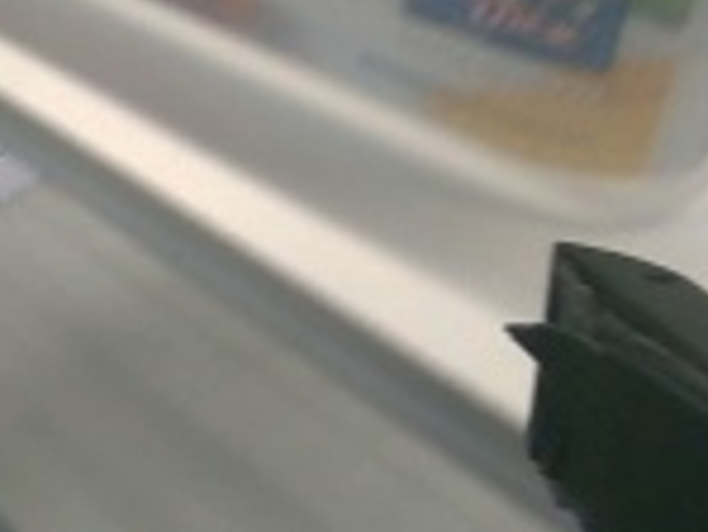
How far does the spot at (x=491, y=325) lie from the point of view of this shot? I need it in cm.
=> 13.8 centimetres
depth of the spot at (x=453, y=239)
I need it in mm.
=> 150 millimetres
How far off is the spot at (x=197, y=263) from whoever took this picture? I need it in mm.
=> 158 millimetres
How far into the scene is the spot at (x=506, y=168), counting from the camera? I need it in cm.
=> 15.4 centimetres
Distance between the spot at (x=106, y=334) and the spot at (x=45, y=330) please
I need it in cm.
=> 2.4 centimetres
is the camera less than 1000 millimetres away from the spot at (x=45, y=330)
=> yes
